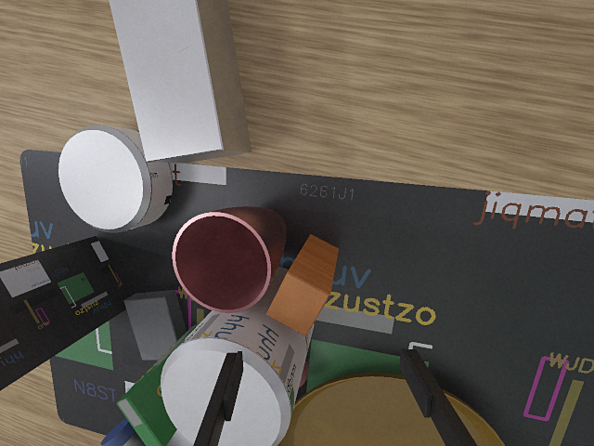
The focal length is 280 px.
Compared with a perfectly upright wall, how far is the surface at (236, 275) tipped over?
8 deg
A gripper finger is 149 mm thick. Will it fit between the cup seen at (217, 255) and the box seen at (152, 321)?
No
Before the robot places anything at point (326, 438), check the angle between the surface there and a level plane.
0 deg
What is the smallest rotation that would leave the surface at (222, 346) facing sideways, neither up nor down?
45 deg
